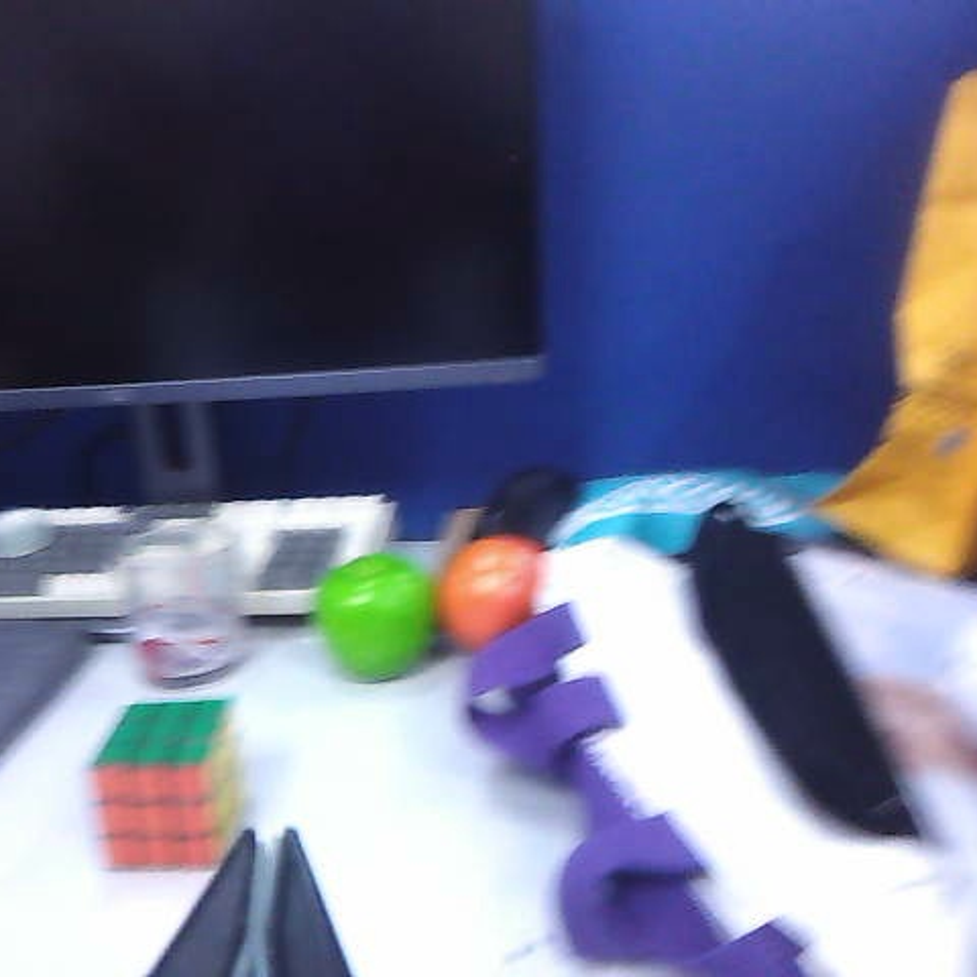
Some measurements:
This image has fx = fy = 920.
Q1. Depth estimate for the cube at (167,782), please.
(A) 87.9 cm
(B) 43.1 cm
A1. B

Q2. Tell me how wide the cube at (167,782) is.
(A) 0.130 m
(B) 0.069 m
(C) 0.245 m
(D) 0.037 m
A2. B

